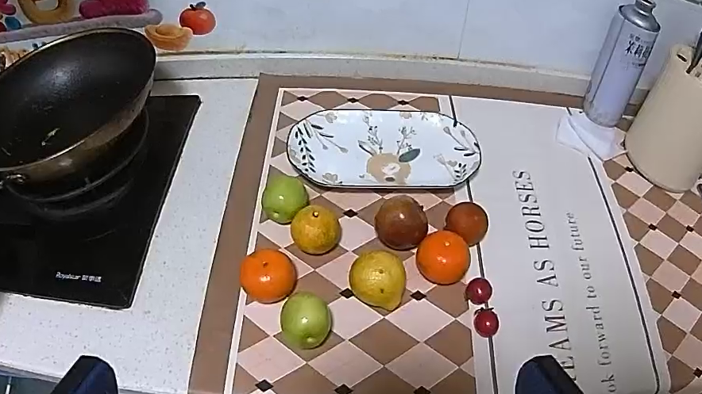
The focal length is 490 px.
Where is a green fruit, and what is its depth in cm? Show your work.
Pixel: (306, 318)
Opposite edges: (306, 291), (306, 350)
Apparent size = 350 − 291 = 59 px
Real size ≈ 6.3 cm
Depth = focal length × real size ÷ apparent size = 490 × 6.3 ÷ 59 = 52.3 cm
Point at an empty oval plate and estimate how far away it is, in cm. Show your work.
Pixel: (381, 149)
Opposite edges: (286, 148), (481, 151)
Apparent size = √((481 − 286)² + (151 − 148)²) = 195 px
Real size ≈ 28.6 cm
Depth = focal length × real size ÷ apparent size = 490 × 28.6 ÷ 195 = 71.9 cm
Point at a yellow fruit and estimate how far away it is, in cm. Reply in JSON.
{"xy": [379, 278], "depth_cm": 52.1}
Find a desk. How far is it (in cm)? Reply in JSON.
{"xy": [168, 368], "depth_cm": 50.9}
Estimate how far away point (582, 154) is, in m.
0.71
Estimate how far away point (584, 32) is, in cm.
71.4
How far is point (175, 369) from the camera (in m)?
0.51
